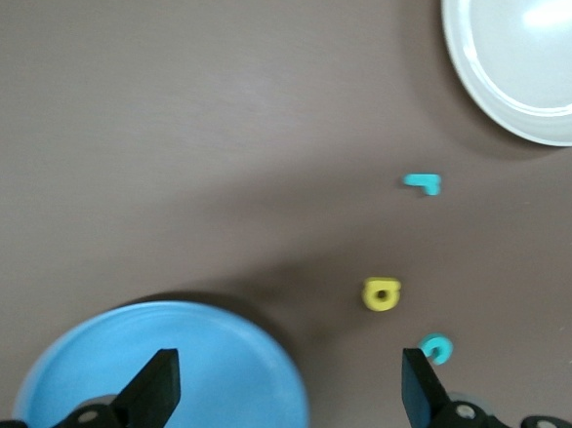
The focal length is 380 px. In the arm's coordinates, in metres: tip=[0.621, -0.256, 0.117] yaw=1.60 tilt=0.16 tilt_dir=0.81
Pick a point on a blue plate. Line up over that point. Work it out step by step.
Blue plate: at (244, 394)
Where the gripper would land: (282, 261)
Gap right in the picture: about -0.034 m
Gap up in the picture: about -0.103 m
Picture right, in the arm's axes = (cos(yaw), sin(yaw)) = (cos(1.60), sin(1.60)) = (-0.029, 1.000)
Picture up, in the arm's axes = (-sin(yaw), cos(yaw)) = (-1.000, -0.029)
Move = gap right * picture right + gap up * picture up = -0.034 * (-0.029, 1.000) + (-0.103) * (-1.000, -0.029) = (0.104, -0.031) m
New position = tip + move = (0.621, -0.256) + (0.104, -0.031) = (0.725, -0.287) m
Distance to move = sqrt(0.104^2 + (-0.031)^2) = 0.109 m
Already lined up (within 0.02 m)? 0.109 >= 0.02, so no
